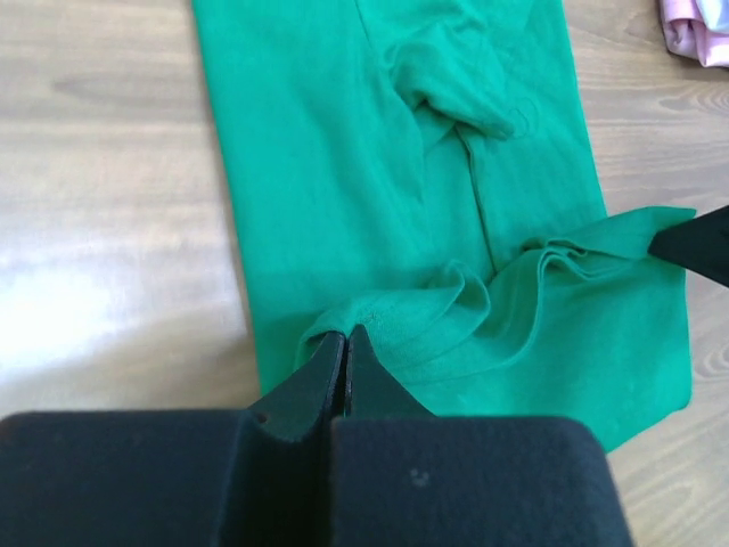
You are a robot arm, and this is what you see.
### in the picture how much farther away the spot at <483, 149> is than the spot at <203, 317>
approximately 7.5 cm

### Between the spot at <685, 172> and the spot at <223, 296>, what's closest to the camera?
the spot at <223, 296>

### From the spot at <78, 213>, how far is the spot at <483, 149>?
approximately 20.7 cm

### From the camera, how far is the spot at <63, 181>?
approximately 16.9 cm

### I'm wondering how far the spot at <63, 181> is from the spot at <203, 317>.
approximately 7.3 cm

